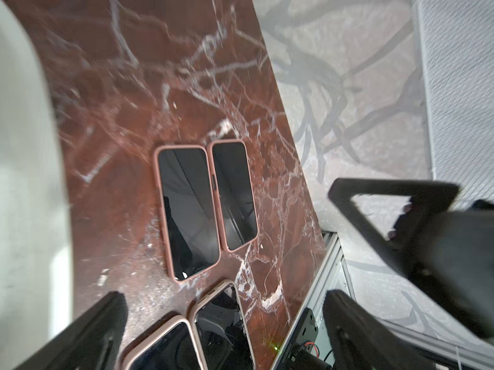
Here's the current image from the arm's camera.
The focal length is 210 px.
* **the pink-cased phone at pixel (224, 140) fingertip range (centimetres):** 24.2
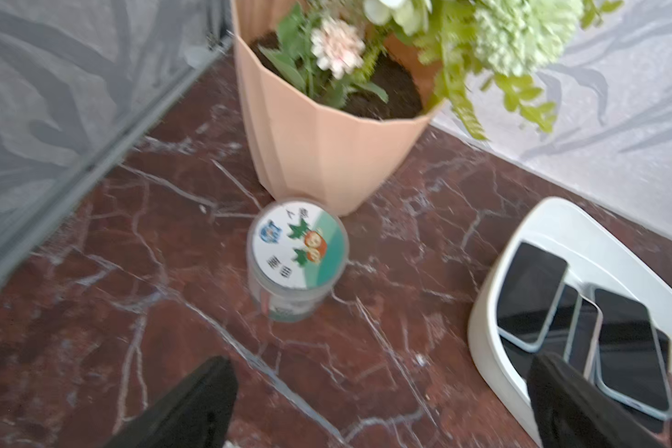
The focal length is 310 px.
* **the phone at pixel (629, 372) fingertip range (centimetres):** 42.9
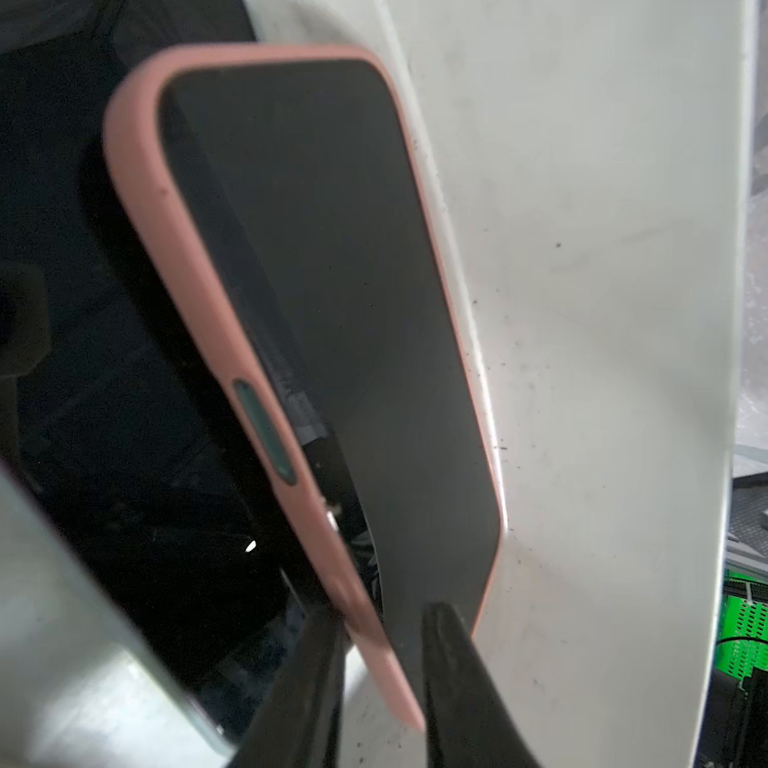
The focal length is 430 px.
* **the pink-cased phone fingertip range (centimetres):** 8.9
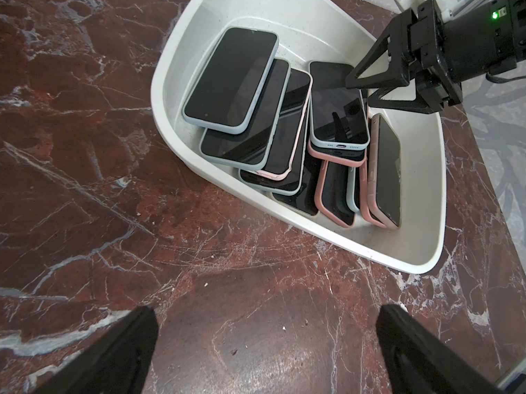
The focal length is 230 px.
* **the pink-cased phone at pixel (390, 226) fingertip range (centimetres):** 27.3
